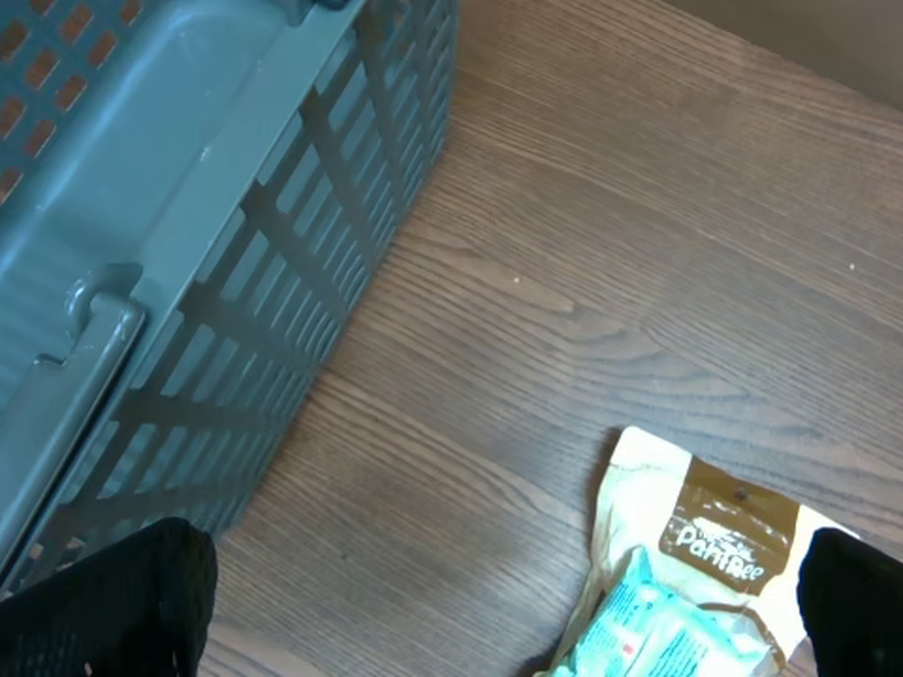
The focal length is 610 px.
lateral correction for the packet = right
